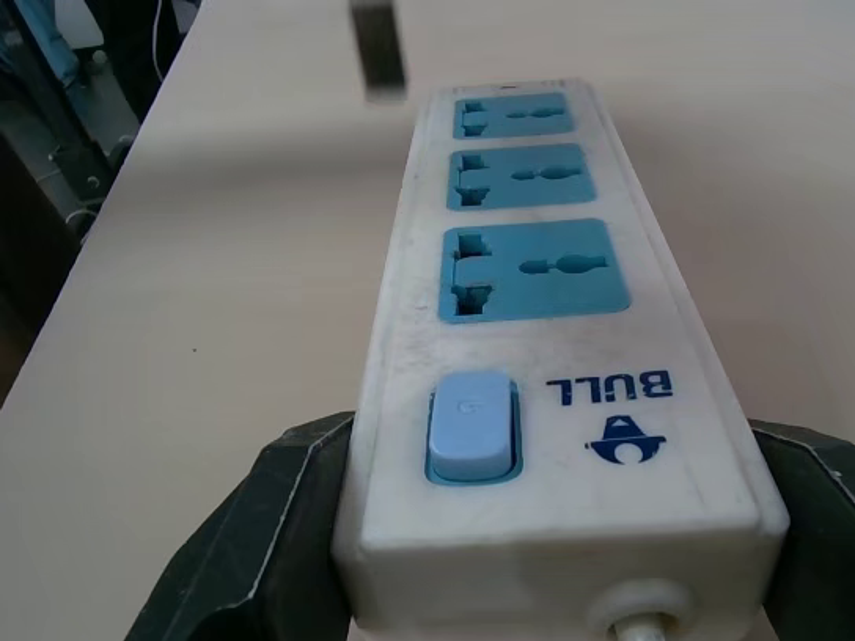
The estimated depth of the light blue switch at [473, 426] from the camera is 7.7 centimetres.
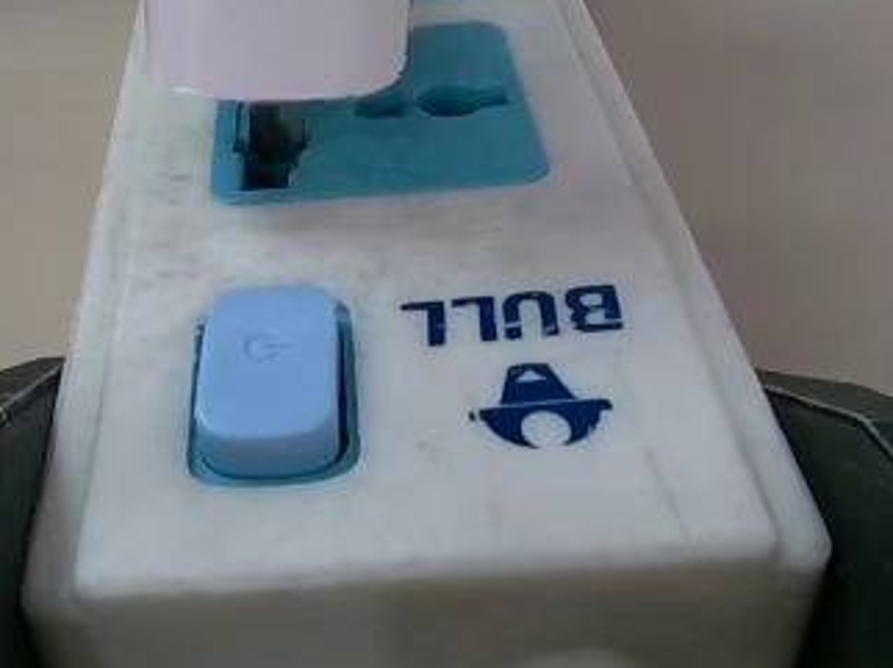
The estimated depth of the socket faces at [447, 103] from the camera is 11.1 centimetres.
